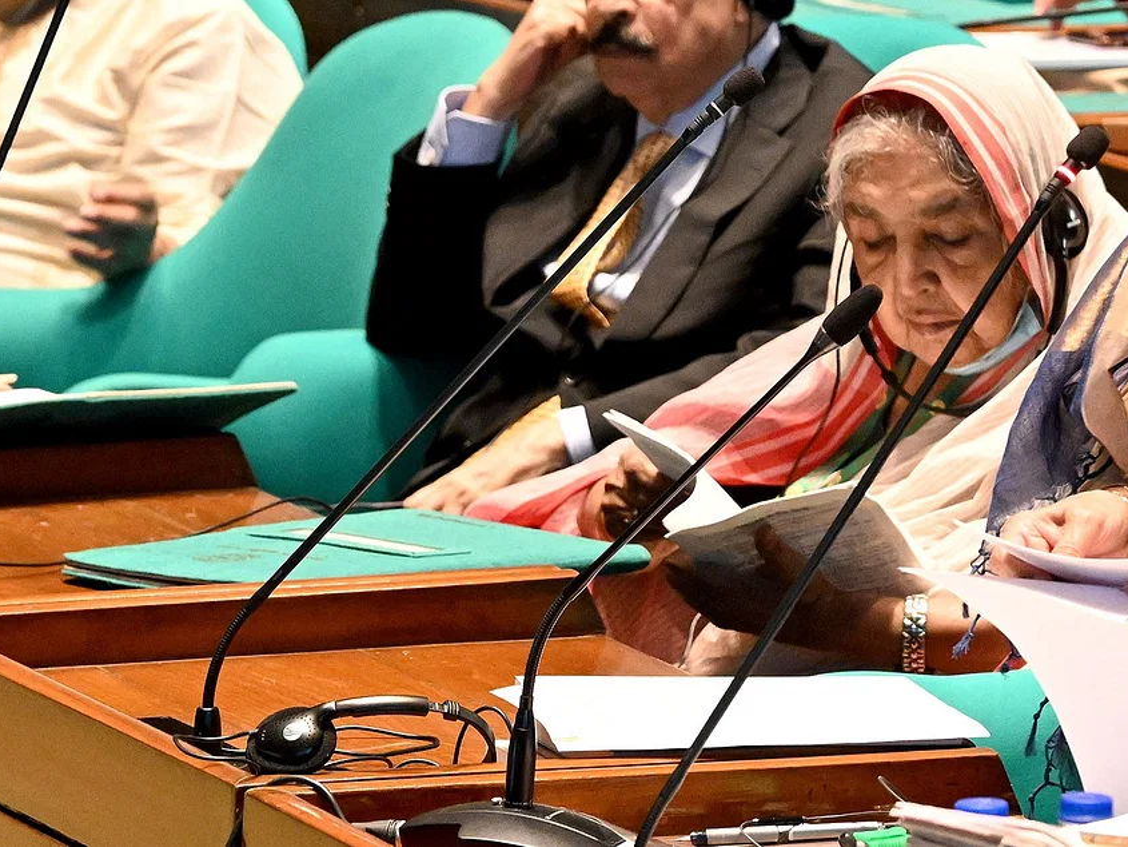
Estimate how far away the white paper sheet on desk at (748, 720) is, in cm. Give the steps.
Opposite edges: (537, 726), (977, 720)
Actual size ≈ 24.5 cm
Apparent size = √((977 - 537)² + (726 - 720)²) = 440 px
Focal length ≈ 7940 px
Distance = focal length · actual size / apparent size = 7940 · 24.5 / 440 = 442.1 cm
